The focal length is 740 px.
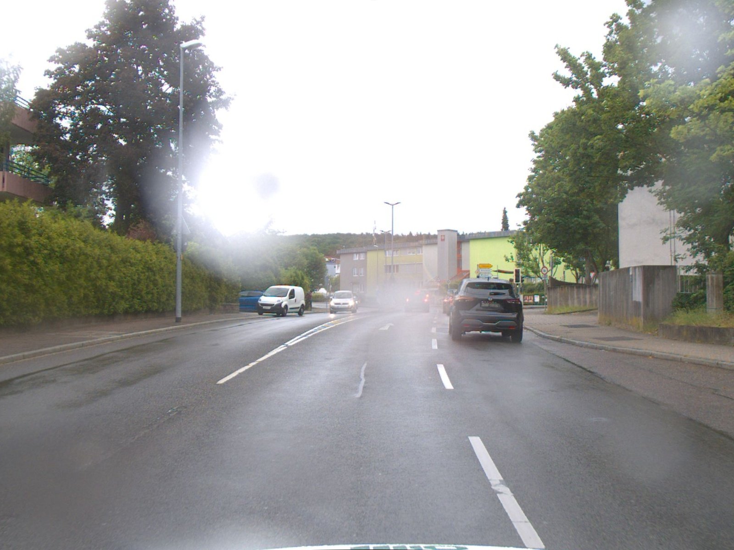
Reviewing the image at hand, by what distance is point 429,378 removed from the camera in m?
11.3

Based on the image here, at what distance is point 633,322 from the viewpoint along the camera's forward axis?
868 inches

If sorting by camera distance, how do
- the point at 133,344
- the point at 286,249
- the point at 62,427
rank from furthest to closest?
the point at 286,249, the point at 133,344, the point at 62,427

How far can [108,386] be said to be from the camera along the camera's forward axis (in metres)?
10.8

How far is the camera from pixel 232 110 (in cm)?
3662

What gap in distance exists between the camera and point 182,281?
3332cm

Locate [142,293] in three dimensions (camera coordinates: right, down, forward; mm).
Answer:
(-8642, 679, 28526)

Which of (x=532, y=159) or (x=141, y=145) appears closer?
(x=141, y=145)

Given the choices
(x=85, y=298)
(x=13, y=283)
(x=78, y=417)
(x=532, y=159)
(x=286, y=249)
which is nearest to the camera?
(x=78, y=417)

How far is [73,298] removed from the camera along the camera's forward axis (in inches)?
904

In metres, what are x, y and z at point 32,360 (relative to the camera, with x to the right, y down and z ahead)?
(-6.82, 1.66, 15.15)

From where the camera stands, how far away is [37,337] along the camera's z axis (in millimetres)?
19417

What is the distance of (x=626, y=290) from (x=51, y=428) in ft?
62.2

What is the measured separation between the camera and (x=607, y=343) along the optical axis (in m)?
16.9

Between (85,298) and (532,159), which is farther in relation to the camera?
(532,159)

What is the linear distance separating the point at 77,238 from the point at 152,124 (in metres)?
11.3

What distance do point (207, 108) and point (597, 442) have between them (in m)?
31.0

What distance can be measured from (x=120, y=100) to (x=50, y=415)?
25160mm

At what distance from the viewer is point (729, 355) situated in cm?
1358

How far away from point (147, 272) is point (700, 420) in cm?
2422

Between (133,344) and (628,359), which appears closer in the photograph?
(628,359)

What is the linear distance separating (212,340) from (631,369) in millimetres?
10756

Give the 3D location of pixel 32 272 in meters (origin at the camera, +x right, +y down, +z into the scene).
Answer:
(-9.16, -0.05, 20.32)
